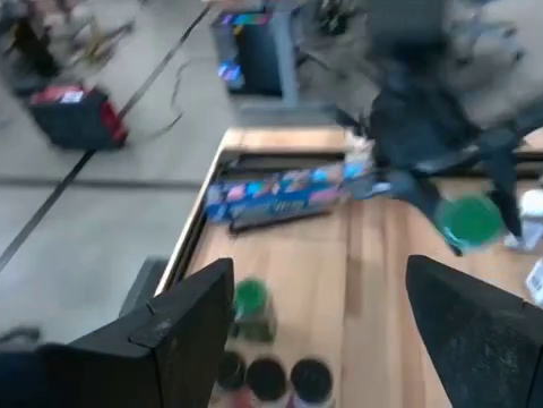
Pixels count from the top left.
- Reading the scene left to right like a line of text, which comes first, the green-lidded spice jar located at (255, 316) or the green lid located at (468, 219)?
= the green-lidded spice jar
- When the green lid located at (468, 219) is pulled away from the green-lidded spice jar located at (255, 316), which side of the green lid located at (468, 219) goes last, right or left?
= left
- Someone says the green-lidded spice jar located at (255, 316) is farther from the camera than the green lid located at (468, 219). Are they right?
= yes
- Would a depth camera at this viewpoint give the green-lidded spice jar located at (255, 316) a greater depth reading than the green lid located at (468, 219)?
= yes
